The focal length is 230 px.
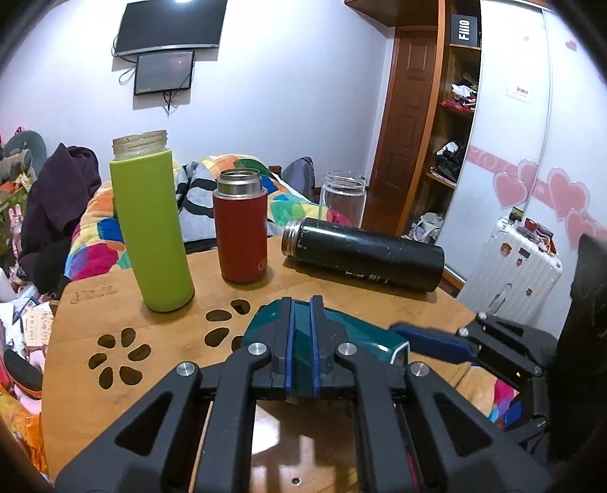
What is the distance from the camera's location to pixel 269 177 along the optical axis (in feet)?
2.899

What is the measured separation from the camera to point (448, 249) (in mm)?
1319

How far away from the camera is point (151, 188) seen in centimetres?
16.0

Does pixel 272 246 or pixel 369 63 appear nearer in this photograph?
pixel 272 246

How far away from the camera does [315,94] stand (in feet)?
5.580

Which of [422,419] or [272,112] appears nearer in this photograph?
[422,419]

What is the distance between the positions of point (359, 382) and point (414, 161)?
7.685ft

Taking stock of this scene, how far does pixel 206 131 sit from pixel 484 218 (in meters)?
1.909

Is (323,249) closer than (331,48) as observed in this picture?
Yes

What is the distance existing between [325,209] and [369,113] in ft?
7.607

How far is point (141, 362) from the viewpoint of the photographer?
15.4 cm

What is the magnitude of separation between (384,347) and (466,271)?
1502 millimetres

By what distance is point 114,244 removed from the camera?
0.452m

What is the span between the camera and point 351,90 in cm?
185.3

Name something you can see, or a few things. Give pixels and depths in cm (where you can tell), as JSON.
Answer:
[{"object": "red thermos", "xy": [240, 231], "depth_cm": 23.9}, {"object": "black flask", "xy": [364, 254], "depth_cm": 27.0}, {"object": "clear glass jar", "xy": [343, 197]}, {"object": "tall green bottle", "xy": [152, 228], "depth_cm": 17.4}, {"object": "cup", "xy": [357, 334], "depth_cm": 11.3}]

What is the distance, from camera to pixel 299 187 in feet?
5.963

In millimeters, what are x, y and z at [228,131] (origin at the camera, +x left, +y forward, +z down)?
(559, 1522, -848)

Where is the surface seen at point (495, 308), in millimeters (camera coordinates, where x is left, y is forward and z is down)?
(-793, 699, 261)
